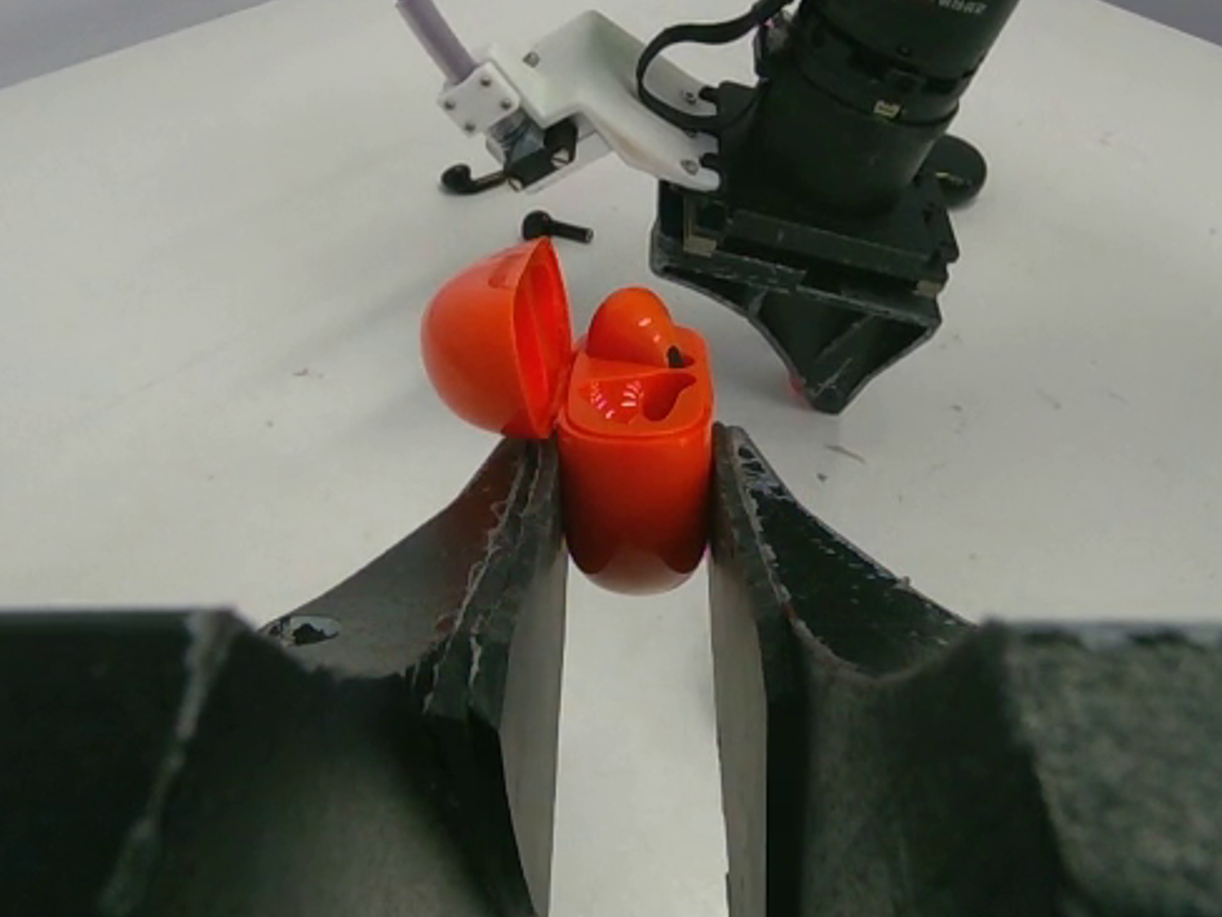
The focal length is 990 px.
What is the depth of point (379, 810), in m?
0.05
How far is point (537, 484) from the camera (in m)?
0.11
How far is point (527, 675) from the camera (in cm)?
8.8
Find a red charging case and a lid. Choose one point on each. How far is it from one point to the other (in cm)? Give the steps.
Red charging case: pixel (624, 399), depth ≈ 13.1 cm
Lid: pixel (497, 329), depth ≈ 12.3 cm
Offset in the image plane ≈ 1.8 cm
Depth offset = 13.1 - 12.3 = 0.8 cm
Distance = sqrt(offset in the image plane^2 + depth offset^2) = sqrt(1.8^2 + 0.8^2) = 2.0 cm
